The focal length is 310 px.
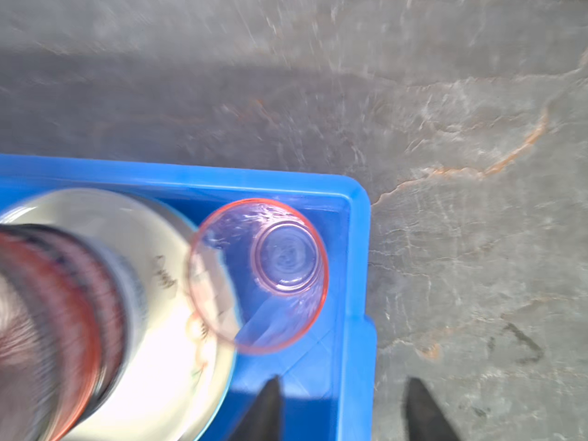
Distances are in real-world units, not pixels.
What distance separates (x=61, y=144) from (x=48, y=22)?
0.103 m

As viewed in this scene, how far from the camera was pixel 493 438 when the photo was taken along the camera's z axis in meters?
0.249

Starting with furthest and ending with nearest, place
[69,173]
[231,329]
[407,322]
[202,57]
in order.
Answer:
[202,57] → [407,322] → [231,329] → [69,173]

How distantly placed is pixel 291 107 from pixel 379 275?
15.9 centimetres

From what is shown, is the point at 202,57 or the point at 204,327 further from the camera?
the point at 202,57

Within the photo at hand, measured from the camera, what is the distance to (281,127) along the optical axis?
28.0 cm

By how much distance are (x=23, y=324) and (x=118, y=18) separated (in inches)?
10.45

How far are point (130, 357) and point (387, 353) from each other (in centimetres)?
19.0

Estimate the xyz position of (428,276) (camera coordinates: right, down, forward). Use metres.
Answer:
(0.119, 0.046, 0.258)

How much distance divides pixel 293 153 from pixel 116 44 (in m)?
0.182

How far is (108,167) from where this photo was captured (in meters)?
0.192

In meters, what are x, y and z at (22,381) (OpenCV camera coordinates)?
(-0.108, 0.061, 0.146)

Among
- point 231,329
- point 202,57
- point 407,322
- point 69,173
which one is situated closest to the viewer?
point 69,173

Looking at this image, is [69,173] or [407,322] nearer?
[69,173]

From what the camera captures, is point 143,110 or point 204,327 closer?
point 204,327

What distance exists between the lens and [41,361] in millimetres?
147

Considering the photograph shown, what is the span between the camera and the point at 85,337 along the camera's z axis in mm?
165

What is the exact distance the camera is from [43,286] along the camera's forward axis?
158 mm

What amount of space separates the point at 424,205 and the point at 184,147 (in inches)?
8.56

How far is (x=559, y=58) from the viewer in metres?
0.242

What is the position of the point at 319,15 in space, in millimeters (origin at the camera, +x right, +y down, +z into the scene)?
(24, -171, 276)

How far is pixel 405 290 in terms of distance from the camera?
26.1 cm

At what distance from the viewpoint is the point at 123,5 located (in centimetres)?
30.5
